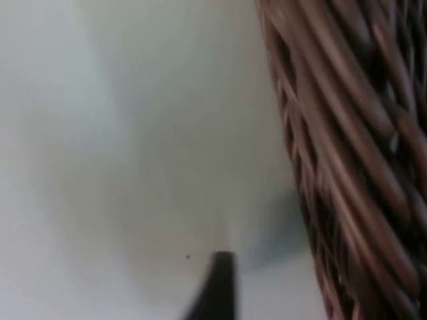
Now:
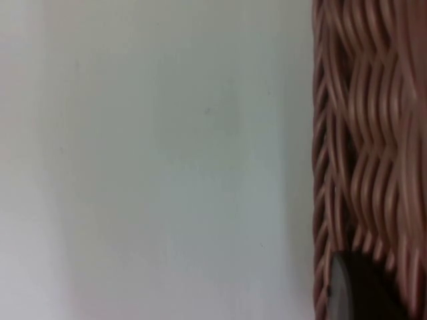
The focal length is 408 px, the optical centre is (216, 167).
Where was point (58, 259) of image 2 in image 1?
out of view
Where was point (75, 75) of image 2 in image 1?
out of view
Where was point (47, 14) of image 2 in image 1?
out of view
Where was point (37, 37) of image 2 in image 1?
out of view
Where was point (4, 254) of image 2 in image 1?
out of view
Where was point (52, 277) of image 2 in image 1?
out of view
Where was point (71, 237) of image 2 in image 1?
out of view
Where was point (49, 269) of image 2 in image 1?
out of view
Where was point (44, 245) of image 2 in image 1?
out of view
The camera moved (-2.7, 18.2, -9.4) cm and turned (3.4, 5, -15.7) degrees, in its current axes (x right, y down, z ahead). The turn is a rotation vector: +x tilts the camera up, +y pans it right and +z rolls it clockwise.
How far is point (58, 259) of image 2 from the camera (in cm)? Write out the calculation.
In image 1: out of view, so can't triangulate
Depth by eye ≈ 21.6 cm
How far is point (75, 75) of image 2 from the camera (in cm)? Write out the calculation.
In image 1: out of view, so can't triangulate
Depth by eye ≈ 20.6 cm
